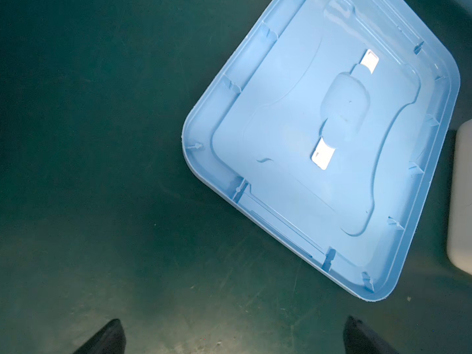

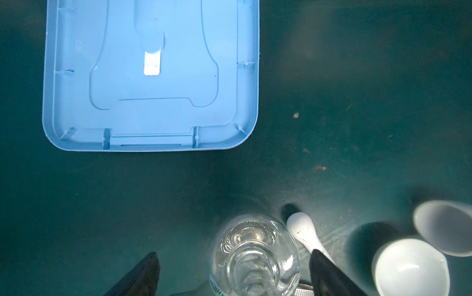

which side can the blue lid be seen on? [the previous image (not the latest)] right
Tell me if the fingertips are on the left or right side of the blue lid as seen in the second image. right
